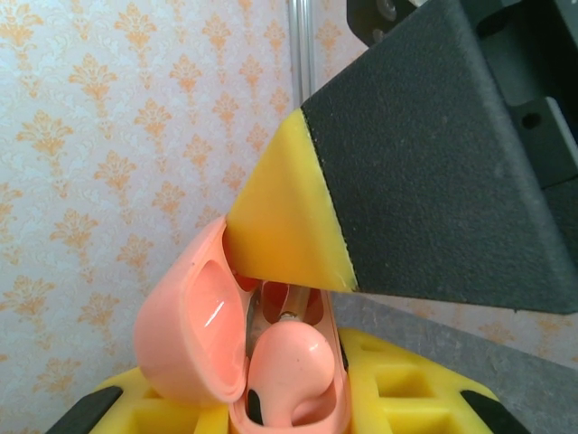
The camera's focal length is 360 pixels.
Operator: What's the range from the camera to the pale-pink plastic charging case at (194,334)?
(A) 26.2 cm (B) 6.2 cm (C) 12.7 cm
Robot: (B)
Operator: What's the range from the camera to point (449,216)?
(A) 9.9 cm (B) 3.2 cm (C) 5.6 cm (D) 17.6 cm
Robot: (C)
Operator: What's the range from the camera to point (319,363)?
(A) 6.9 cm (B) 30.7 cm (C) 14.5 cm (D) 3.2 cm
Robot: (A)
Operator: What's the range from the camera to point (41,188)?
(A) 42.6 cm (B) 64.9 cm
Robot: (A)
Operator: What's the range from the camera to point (316,42)?
(A) 71.1 cm (B) 40.1 cm (C) 126.0 cm
Robot: (A)
Operator: What's the range from the camera to point (252,402)?
(A) 17.8 cm (B) 7.0 cm (C) 11.2 cm
Robot: (B)
Operator: Give the depth of point (378,351) relative to the camera.
(A) 4.1 cm (B) 1.0 cm (C) 2.0 cm (D) 8.2 cm
Robot: (D)
Operator: Roughly how far is the pale-pink plastic charging case at (194,334) from point (316,42) in the actual scene?
(A) 639.2 cm (B) 153.6 cm (C) 75.3 cm (D) 313.3 cm
Robot: (C)
